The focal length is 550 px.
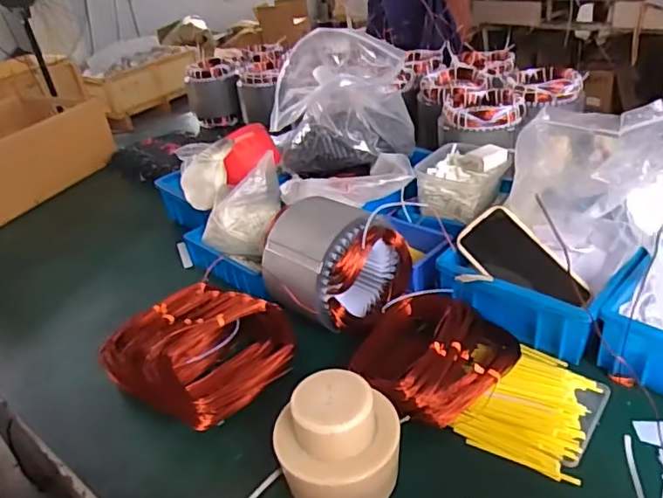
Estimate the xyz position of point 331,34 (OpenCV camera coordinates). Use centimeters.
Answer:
(0.1, -33.9, 86.6)

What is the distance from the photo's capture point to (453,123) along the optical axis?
98.5 centimetres

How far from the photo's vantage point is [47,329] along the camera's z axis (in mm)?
921

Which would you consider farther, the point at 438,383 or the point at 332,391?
the point at 438,383

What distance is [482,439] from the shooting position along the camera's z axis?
57.0cm

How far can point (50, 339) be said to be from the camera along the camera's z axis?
2.942 feet

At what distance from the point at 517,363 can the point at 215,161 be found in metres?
0.595

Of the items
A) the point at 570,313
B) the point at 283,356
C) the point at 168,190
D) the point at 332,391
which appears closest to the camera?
the point at 332,391

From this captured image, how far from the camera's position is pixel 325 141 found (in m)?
0.927

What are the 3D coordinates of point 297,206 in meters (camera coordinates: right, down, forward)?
(-0.045, -0.055, 0.717)

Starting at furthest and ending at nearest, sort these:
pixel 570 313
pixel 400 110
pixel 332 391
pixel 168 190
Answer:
pixel 168 190, pixel 400 110, pixel 570 313, pixel 332 391

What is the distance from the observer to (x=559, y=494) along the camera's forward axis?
1.683 feet

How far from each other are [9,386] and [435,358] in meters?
0.621

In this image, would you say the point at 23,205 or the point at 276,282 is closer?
the point at 276,282

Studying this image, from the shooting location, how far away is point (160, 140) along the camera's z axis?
1.474 metres

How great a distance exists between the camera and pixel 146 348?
2.128 ft

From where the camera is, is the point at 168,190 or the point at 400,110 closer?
the point at 400,110

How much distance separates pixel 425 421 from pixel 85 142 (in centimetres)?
137.0

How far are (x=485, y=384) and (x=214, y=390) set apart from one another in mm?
314

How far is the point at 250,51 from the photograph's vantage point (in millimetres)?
1736

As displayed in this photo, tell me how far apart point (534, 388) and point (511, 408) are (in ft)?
0.134

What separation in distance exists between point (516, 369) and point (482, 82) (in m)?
0.688

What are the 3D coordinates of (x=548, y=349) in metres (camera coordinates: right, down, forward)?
(0.260, 0.121, 0.656)
